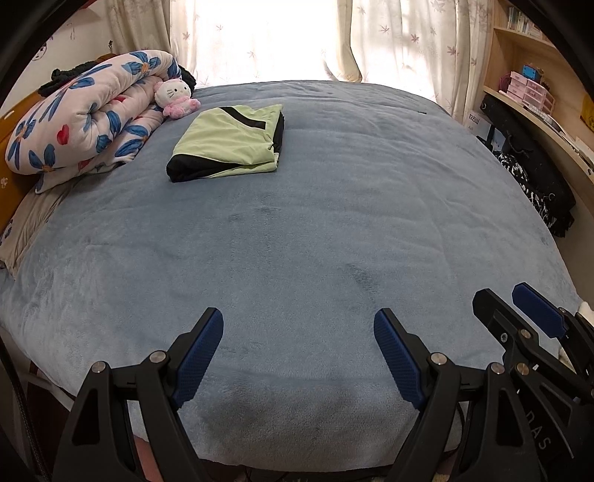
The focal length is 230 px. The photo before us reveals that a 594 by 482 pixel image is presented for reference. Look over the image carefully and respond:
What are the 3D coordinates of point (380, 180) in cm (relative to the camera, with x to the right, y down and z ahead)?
(18.0, -14.7, 44.6)

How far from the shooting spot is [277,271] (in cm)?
31.0

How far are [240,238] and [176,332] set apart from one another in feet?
0.56

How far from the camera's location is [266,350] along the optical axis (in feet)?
0.79

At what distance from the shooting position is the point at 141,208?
0.41 m

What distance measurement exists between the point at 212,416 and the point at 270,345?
11.1 centimetres

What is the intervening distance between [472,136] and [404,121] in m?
0.37

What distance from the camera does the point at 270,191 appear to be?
1.381 feet

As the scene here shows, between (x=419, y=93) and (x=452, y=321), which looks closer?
(x=452, y=321)

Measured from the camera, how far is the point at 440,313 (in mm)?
263

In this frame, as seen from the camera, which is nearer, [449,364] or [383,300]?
[449,364]

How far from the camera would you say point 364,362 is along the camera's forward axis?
0.23 metres

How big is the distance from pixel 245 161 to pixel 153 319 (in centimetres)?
35.7

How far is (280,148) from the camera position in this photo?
1.728 feet

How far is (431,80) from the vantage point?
2.963 feet

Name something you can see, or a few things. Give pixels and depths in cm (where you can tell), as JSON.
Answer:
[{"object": "pink plush cat", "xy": [175, 98], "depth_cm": 67.1}, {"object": "rolled floral quilt", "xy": [85, 115]}, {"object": "blue blanket", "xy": [297, 230], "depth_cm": 35.7}]

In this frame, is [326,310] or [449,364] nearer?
[449,364]

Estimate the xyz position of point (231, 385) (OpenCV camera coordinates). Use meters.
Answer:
(-0.071, 0.149, 0.213)
